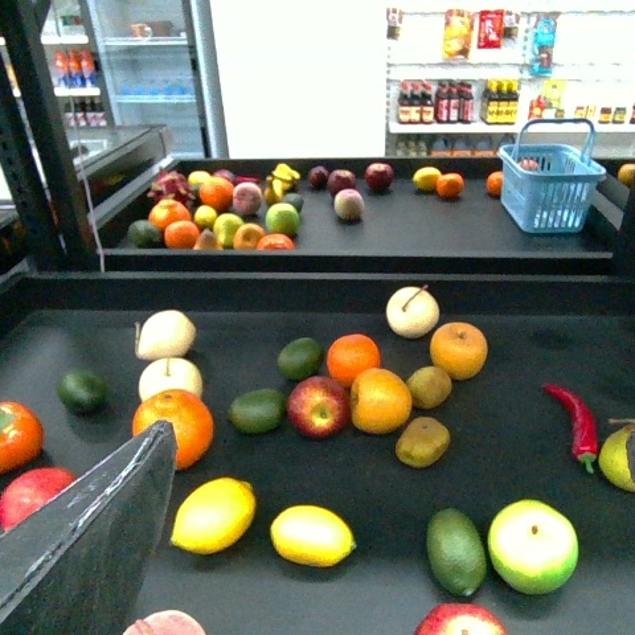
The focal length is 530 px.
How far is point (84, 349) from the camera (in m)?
0.888
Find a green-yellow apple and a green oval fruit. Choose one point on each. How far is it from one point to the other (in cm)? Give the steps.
Green-yellow apple: at (532, 541), depth ≈ 49.6 cm
Green oval fruit: at (455, 545), depth ≈ 51.3 cm
Offset in the image plane ≈ 7.0 cm
Depth offset = 51.3 - 49.6 = 1.7 cm
Straight-line distance = √(offset in the image plane² + depth offset²) = √(7.0² + 1.7²) = 7.2 cm
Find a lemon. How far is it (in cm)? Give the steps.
Position in the image: (214, 516)
Edges: (202, 553), (227, 478)
Size in the image = √((227 - 202)² + (553 - 478)²) = 79 px
True size ≈ 7.8 cm
Distance = focal length · true size / size in the image = 530 · 7.8 / 79 = 52.3 cm
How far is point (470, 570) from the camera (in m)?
0.498
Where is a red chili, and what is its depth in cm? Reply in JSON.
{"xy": [585, 437], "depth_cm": 66.1}
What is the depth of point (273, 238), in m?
1.202
